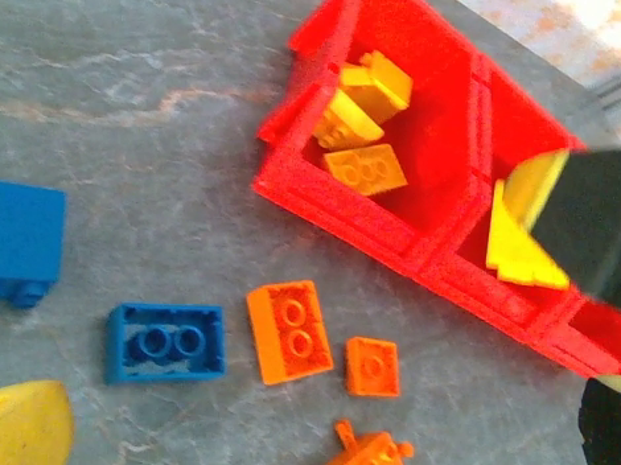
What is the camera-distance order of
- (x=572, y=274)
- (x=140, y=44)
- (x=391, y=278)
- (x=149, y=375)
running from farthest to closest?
(x=391, y=278) > (x=140, y=44) > (x=149, y=375) > (x=572, y=274)

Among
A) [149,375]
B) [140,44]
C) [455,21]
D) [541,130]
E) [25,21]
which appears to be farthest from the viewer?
[455,21]

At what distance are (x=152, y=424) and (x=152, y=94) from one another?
17.5cm

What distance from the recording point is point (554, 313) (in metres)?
0.36

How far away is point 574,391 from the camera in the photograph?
1.460ft

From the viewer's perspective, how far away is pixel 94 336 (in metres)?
0.23

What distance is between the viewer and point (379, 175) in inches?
13.68

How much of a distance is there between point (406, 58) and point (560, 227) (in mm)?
240

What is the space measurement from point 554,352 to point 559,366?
7.3 cm

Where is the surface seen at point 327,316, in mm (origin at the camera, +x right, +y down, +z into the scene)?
(10, 50, 313)

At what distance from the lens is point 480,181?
31.8 cm

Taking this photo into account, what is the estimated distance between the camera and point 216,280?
27.7cm

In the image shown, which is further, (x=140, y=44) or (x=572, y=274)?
(x=140, y=44)

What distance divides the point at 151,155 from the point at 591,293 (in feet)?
0.72

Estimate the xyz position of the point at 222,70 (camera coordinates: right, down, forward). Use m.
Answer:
(-0.056, -0.104, 0.330)

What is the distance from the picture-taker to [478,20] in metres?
0.60

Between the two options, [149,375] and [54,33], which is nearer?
[149,375]

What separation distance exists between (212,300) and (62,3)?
18.1 centimetres

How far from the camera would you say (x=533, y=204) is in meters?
0.20

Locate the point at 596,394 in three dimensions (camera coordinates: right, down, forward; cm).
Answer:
(4.8, 2.7, 8.6)

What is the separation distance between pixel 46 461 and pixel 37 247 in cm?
12.8

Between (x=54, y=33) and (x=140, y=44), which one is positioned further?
(x=140, y=44)

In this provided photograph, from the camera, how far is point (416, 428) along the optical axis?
1.067 feet
